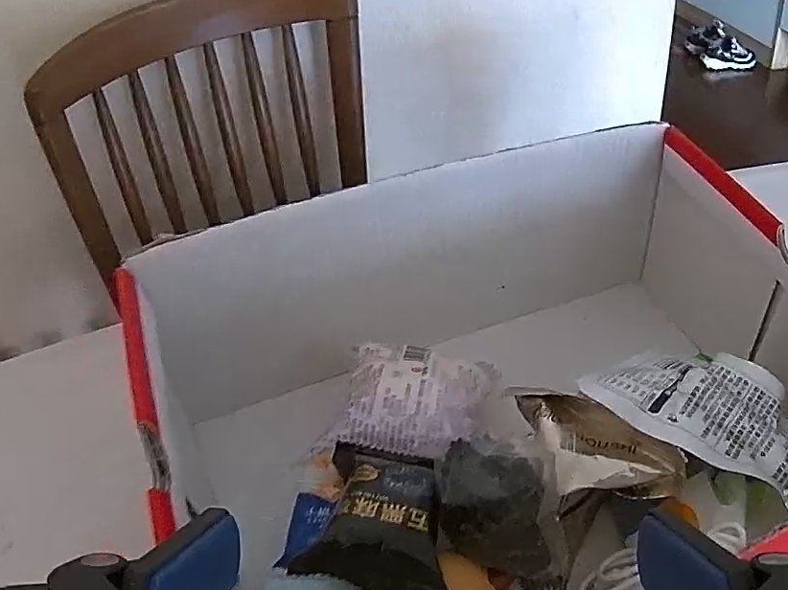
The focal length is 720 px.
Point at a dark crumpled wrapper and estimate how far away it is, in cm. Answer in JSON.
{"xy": [494, 509], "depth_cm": 24.8}
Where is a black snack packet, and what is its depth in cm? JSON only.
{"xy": [373, 537], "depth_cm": 23.7}
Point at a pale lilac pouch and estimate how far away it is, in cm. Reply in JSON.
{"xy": [413, 394], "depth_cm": 30.3}
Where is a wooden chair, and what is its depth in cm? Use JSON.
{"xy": [195, 24], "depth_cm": 81.9}
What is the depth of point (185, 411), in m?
0.350
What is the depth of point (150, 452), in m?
0.228
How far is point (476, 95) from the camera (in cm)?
113.9
